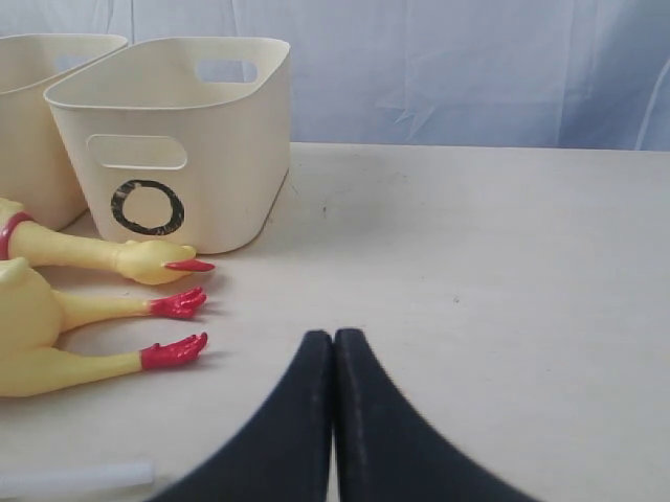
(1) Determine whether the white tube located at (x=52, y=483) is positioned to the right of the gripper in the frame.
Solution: No
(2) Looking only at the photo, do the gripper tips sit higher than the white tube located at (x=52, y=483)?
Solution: Yes.
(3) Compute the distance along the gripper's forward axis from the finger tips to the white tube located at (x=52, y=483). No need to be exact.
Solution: Roughly 11 centimetres.
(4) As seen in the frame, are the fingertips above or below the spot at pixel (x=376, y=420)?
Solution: The fingertips appear above the spot at pixel (x=376, y=420) in the frame.
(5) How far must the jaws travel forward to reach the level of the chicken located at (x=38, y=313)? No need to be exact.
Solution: The chicken located at (x=38, y=313): 21 centimetres.
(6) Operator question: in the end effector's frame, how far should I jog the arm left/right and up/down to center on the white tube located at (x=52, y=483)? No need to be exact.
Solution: It's 15 centimetres left and 15 centimetres down in the gripper's frame.
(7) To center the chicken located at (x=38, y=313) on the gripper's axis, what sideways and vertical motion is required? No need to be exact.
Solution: In the tool frame, pointing the fingers straight at the chicken located at (x=38, y=313) calls for a shift of 19 centimetres left and 10 centimetres down.
